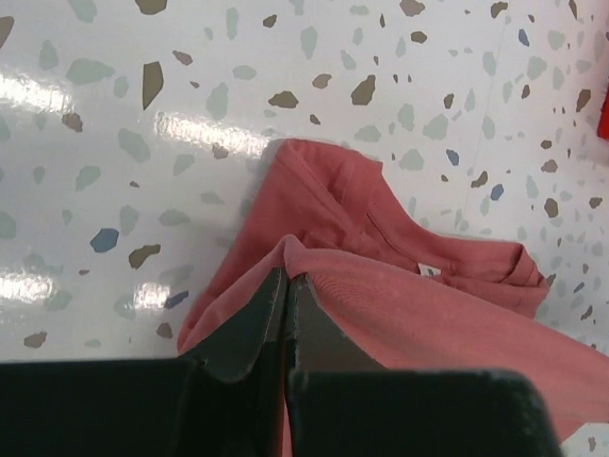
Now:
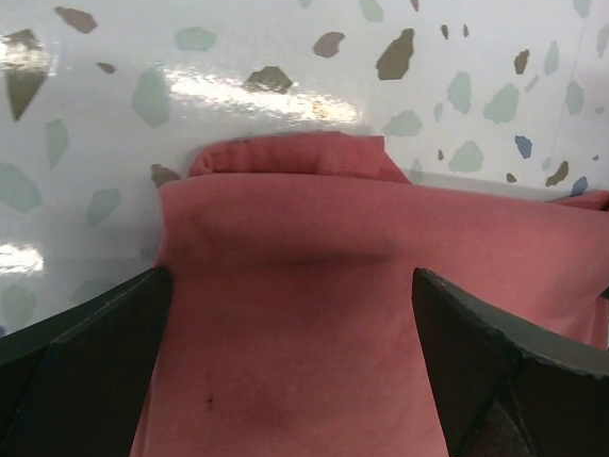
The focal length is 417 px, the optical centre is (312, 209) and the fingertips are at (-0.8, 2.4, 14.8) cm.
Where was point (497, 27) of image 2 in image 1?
[431, 77]
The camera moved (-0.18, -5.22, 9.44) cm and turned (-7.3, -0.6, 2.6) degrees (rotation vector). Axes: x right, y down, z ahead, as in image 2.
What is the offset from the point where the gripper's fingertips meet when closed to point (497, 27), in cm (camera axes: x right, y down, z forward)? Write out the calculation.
Match in image 1: (431, 77)
Lens distortion: small
Without the rotation = (431, 77) rotated by (7.3, 0.6, -2.6) degrees = (434, 9)
Shift in x = 434 - 497 = -63 px
Pixels from centre = 434 - 312 = 122 px
Depth = (focal length * move right - pixels from centre * move ahead) / shift = (417 * (-0.18) - 122 * 9.44) / (-63) = (-75.06 - 1151.68) / (-63) = -1226.74 / (-63) = 19.5 cm
Right of the camera: about 8.8 cm
Down from the camera: about -8.6 cm
Offset = (right, down, depth) - fingertips = (8.8, -8.6, 19.5) - (-0.8, 2.4, 14.8) = (9.6, -11.0, 4.7) cm
Between the fingers? no
